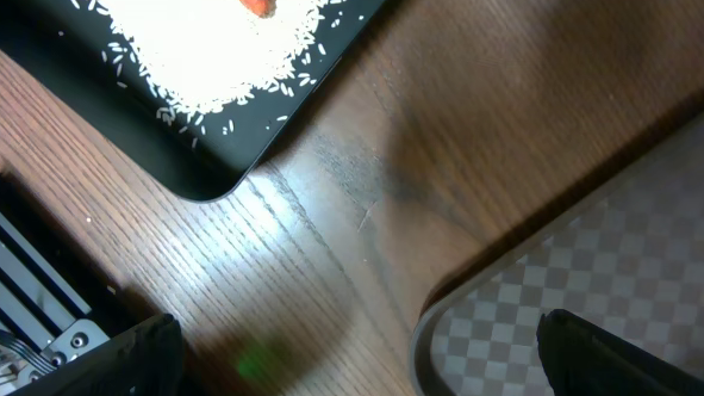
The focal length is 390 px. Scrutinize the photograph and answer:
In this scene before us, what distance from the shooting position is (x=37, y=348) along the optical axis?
0.231 meters

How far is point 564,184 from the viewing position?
214 millimetres

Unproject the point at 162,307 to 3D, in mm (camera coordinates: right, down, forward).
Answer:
(-122, 70, 250)

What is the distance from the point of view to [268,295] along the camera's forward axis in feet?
0.791

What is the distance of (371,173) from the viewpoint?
22.3cm

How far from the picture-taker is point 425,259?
228 mm

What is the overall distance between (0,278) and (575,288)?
33.9 centimetres

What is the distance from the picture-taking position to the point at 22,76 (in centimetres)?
23.2

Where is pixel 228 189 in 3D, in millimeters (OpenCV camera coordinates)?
(-68, -5, 213)

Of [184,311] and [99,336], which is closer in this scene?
[99,336]

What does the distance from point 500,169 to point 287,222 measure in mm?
127

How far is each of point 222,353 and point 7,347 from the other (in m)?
0.124

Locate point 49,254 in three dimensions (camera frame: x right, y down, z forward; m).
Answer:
(-0.184, 0.035, 0.236)

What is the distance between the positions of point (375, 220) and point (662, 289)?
0.552 ft

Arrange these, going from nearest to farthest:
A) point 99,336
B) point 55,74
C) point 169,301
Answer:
point 55,74, point 99,336, point 169,301

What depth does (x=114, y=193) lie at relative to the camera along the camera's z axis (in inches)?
9.43

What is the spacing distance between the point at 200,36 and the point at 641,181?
25.6cm

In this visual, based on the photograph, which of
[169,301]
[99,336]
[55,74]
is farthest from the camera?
[169,301]

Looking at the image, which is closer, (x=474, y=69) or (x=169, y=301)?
(x=474, y=69)

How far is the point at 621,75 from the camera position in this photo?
202 millimetres

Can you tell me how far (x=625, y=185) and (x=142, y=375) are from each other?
0.780 ft

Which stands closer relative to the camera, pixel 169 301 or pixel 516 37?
pixel 516 37

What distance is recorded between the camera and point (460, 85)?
211 millimetres
